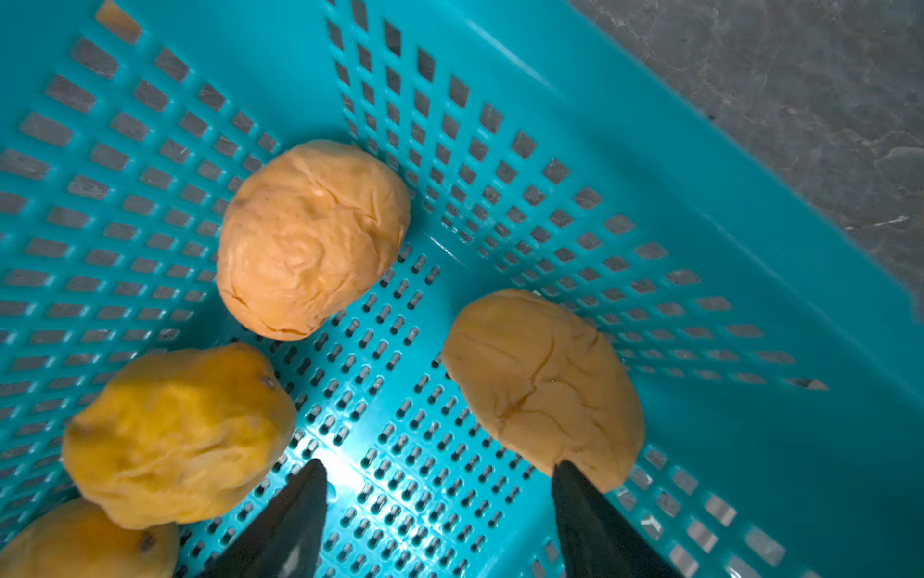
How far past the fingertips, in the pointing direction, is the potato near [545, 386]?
2.4 centimeters.
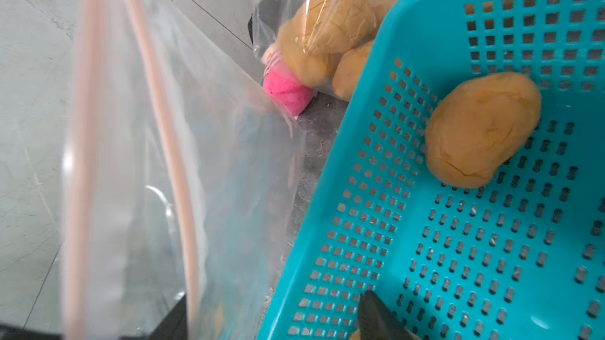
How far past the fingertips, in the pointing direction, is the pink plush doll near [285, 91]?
28.5 centimeters.
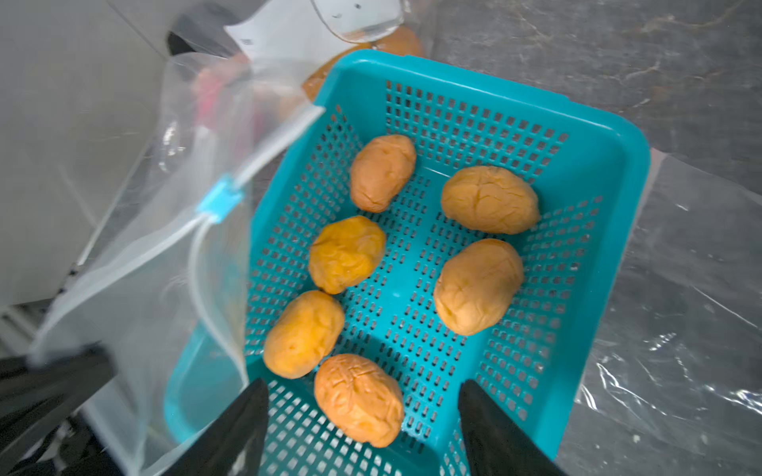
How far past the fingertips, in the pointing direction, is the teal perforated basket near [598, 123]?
14.9 centimeters.
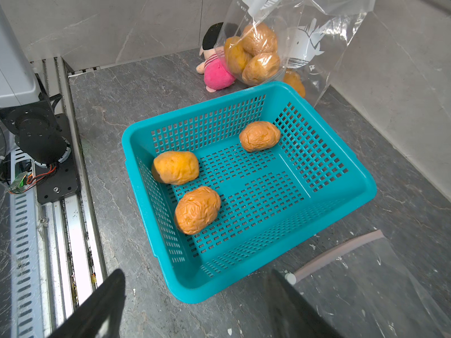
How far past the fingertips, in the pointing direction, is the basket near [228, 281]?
8.2 centimeters.
